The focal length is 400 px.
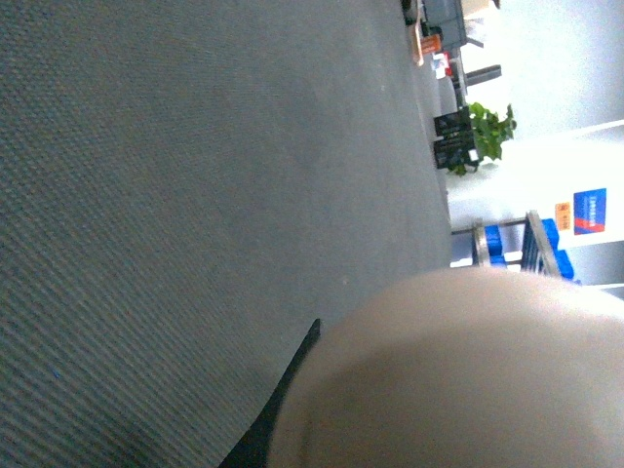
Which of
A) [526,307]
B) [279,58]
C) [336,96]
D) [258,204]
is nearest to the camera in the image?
[526,307]

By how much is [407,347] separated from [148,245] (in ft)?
0.332

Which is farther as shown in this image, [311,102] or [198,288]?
[311,102]

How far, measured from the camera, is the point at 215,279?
162 mm

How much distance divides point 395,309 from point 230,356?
112 mm

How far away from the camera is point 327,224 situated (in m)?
0.293

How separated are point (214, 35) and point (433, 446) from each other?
0.197 meters

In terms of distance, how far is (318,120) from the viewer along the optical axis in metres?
0.307

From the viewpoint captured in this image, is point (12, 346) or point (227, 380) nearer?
point (12, 346)

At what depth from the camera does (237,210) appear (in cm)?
18.5

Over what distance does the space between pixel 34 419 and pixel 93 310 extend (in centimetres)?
3.0

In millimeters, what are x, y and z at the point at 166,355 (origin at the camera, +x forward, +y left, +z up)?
(134, 53, -39)

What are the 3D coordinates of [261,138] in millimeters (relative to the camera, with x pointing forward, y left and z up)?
(217, 33, 59)

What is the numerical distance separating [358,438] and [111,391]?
0.289 feet

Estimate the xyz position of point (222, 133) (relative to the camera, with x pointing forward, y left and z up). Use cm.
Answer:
(18.1, 4.6, 5.2)

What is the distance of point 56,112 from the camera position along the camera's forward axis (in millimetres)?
110

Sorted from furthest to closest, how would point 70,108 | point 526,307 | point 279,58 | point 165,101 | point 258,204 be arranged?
point 279,58, point 258,204, point 165,101, point 70,108, point 526,307

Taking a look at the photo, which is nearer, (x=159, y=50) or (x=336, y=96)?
(x=159, y=50)

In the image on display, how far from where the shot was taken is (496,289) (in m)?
0.070

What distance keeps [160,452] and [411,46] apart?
113.4 centimetres

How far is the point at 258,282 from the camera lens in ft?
0.632

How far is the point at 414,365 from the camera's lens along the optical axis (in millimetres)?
61

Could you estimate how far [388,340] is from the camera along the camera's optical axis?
0.217ft
